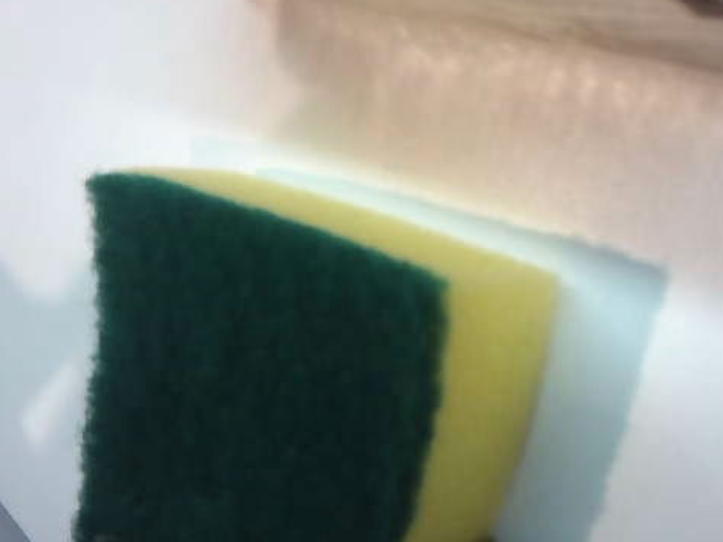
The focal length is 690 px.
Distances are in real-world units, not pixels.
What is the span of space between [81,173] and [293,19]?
67mm

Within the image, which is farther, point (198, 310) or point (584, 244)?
point (198, 310)

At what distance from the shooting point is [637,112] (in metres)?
0.073

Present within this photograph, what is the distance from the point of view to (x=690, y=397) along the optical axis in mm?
72

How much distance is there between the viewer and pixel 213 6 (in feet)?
0.377

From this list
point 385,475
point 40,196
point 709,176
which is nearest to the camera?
point 709,176

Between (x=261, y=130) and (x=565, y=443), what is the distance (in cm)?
6.5

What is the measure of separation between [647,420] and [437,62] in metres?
0.050

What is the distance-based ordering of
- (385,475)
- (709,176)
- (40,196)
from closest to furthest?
(709,176) < (385,475) < (40,196)

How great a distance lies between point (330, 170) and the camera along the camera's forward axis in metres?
0.102

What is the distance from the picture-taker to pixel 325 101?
102 millimetres

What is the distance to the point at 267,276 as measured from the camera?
0.331ft

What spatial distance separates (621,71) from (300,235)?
0.148 feet

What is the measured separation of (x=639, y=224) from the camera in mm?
74

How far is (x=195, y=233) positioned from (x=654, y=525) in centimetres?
7.4

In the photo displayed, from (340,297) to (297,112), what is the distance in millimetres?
31

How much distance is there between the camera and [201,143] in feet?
0.396

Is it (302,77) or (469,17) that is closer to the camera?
(469,17)

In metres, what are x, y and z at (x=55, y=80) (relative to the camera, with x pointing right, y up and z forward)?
(-0.064, 0.040, 0.149)

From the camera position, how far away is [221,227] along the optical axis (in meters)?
0.106

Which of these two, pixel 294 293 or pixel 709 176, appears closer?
pixel 709 176

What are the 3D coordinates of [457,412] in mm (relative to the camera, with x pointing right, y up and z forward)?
(12, -18, 87)

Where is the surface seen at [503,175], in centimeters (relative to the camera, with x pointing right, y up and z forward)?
(1.7, 1.2, 8.4)
